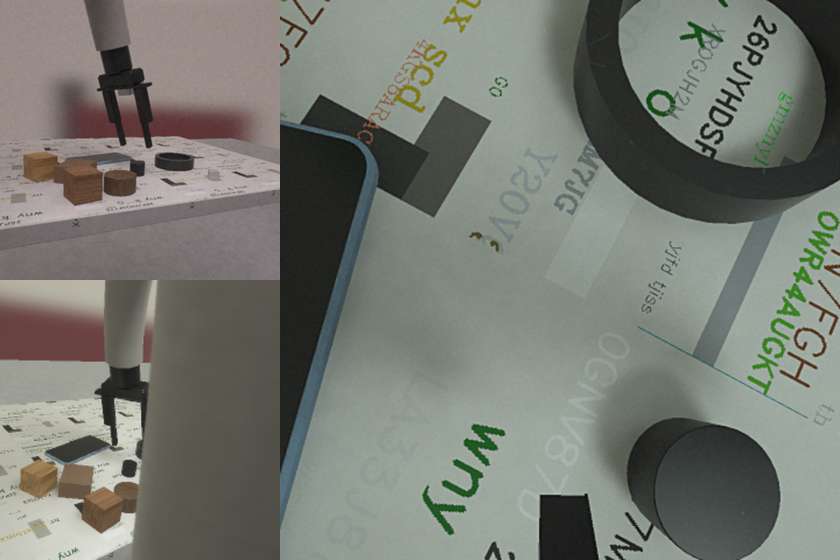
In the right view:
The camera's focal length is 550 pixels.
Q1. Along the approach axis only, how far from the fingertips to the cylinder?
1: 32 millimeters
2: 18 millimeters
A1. 1: 32 millimeters

